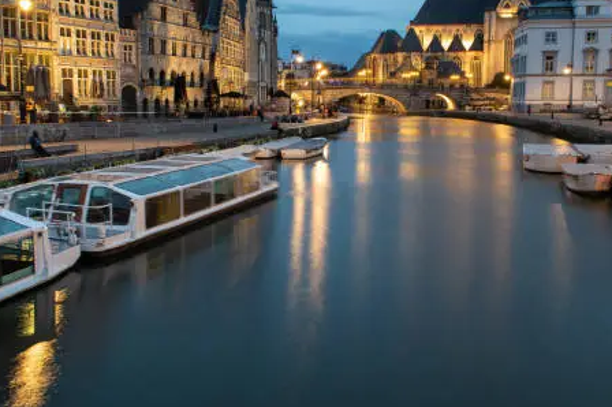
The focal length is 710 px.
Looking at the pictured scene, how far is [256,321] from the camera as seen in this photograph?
41.8 feet

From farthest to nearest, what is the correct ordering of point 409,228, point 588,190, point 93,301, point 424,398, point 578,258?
1. point 588,190
2. point 409,228
3. point 578,258
4. point 93,301
5. point 424,398

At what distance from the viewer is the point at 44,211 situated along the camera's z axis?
1604 cm

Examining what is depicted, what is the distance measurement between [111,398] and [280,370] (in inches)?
96.2

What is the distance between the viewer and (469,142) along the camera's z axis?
51191 mm

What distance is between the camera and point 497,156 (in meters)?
40.9

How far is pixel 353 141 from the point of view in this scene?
5270cm

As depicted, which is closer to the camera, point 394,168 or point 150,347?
point 150,347

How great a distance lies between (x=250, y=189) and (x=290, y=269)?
8251mm

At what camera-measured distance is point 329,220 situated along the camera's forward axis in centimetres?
2184

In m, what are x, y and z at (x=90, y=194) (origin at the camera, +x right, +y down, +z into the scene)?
(-5.03, -0.21, 16.63)

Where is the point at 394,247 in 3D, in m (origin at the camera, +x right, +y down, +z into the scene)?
(2.26, 1.14, 18.23)

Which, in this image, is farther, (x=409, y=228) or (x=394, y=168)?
(x=394, y=168)

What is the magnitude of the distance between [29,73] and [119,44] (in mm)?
12920

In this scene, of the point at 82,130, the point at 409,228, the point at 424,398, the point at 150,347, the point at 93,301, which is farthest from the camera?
the point at 82,130

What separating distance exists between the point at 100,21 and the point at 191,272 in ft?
106

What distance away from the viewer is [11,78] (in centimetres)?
3689

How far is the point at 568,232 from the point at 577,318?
779cm

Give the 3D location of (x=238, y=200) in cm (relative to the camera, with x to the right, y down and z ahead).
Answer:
(-215, -11, 2261)

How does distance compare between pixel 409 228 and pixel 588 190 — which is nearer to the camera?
pixel 409 228

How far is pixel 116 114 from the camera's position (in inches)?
1367

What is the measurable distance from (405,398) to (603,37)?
6787 cm

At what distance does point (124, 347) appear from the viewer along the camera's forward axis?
11.5m
